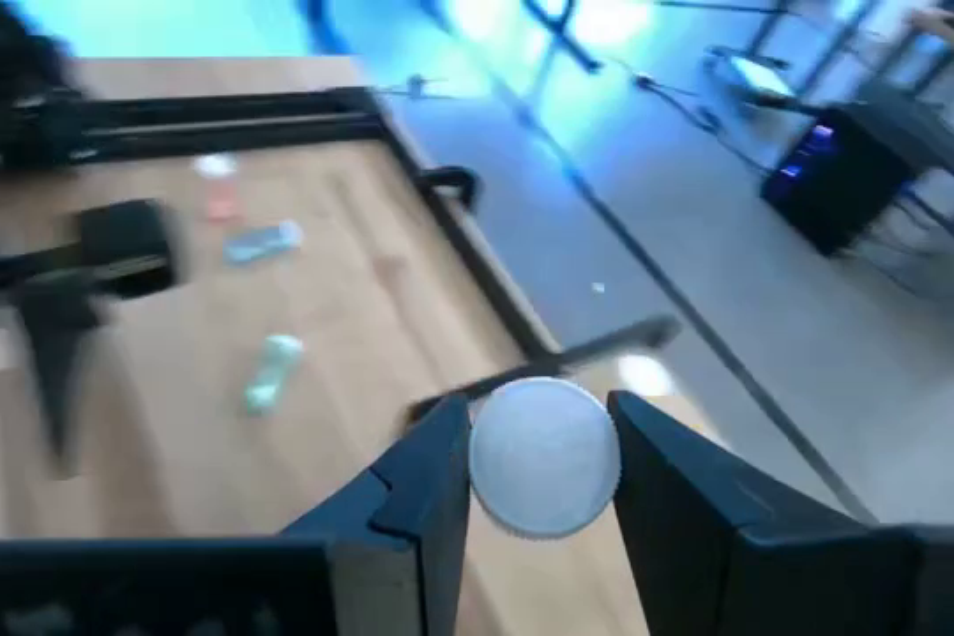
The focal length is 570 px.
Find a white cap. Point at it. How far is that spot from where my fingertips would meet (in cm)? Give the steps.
Where the fingertips would meet: pixel (545, 416), depth ≈ 10.9 cm
White cap: pixel (545, 465), depth ≈ 9.5 cm
Ahead = object depth - fingertip depth = 9.5 - 10.9 = -1.4 cm
Right of the fingertips ≈ -0.1 cm
Down from the fingertips ≈ 0.6 cm
Total distance = √(ahead² + right² + down²) = √((-1.4)² + (-0.1)² + 0.6²) = 1.5 cm
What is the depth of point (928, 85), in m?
2.79
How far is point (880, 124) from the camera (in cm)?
229.2
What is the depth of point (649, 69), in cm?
316.2
